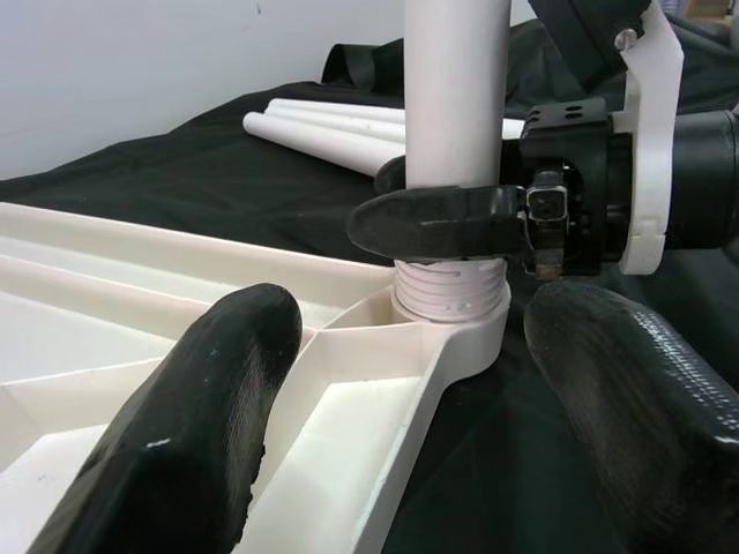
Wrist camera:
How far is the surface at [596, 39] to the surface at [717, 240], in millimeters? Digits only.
80
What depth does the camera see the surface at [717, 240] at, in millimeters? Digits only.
158
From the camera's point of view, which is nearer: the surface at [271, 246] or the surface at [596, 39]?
surface at [596, 39]
